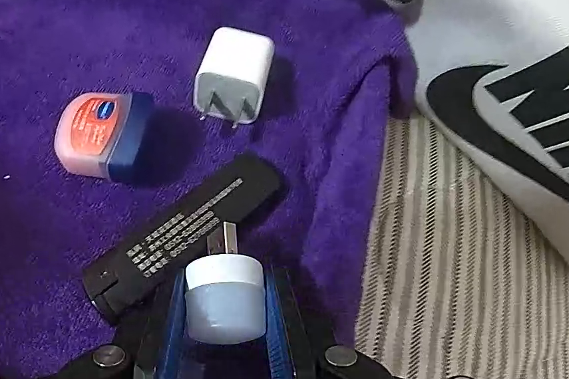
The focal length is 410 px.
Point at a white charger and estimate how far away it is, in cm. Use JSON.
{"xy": [232, 73], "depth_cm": 15.4}
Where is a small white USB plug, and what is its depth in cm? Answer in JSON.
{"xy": [221, 296], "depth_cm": 10.5}
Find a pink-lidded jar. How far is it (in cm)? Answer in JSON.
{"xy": [100, 136], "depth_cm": 14.0}
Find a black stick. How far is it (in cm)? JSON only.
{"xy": [184, 237], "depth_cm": 13.4}
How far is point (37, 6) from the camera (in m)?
0.20
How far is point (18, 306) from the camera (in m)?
0.13
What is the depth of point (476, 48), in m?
0.13
